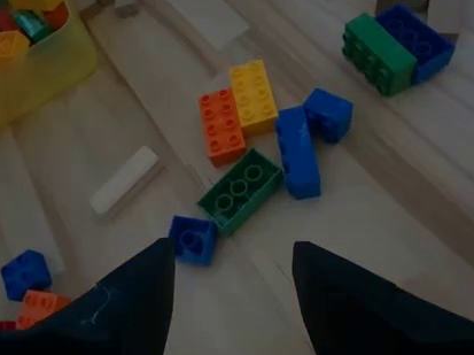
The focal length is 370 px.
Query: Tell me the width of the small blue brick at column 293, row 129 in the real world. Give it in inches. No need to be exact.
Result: 1 inch.
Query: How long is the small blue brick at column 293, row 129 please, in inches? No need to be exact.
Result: 3 inches.
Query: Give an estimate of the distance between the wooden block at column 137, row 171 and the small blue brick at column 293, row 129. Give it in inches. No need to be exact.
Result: 5 inches.
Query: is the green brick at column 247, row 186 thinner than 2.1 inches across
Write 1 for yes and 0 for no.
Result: 1
